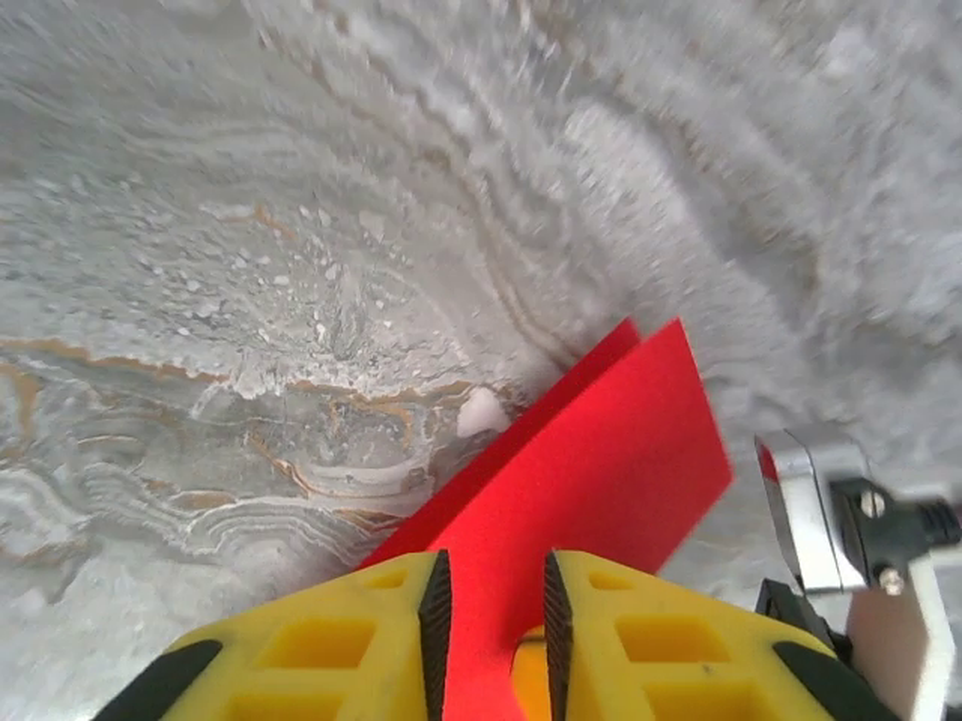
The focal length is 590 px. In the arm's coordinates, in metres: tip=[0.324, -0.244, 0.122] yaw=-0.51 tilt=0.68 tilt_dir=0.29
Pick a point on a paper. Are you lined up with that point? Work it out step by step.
Paper: at (602, 466)
Going straight down, the gripper lands at: (331, 477)
Error right in the image ≈ 0.098 m
Error up in the image ≈ -0.003 m
Image right, in the arm's axes = (cos(yaw), sin(yaw)) = (cos(-0.51), sin(-0.51)) = (0.873, -0.488)
Image up, in the arm's axes = (-sin(yaw), cos(yaw)) = (0.488, 0.873)
Move = error right × image right + error up × image up = 0.098 × (0.873, -0.488) + (-0.003) × (0.488, 0.873) = (0.084, -0.050) m
Target = tip + move = (0.324, -0.244) + (0.084, -0.050) = (0.408, -0.294) m
Distance to move = √(0.084² + (-0.050)²) = 0.098 m
Lined up (within 0.02 m)? 0.098 ≥ 0.02, so no
